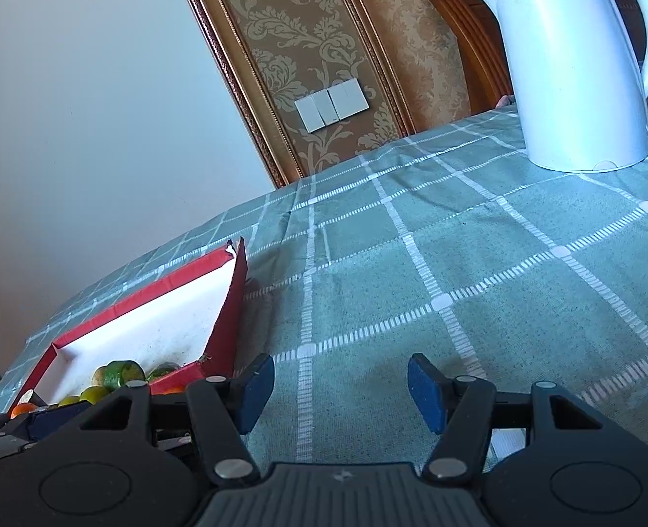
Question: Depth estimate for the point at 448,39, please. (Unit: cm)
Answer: about 89.6 cm

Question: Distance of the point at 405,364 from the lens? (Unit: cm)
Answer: about 18.0 cm

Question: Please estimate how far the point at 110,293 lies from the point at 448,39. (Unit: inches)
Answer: about 42.8 in

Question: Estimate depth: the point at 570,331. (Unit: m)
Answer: about 0.145 m

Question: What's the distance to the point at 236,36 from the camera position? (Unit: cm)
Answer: about 71.7 cm

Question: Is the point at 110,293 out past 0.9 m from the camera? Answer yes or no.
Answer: no

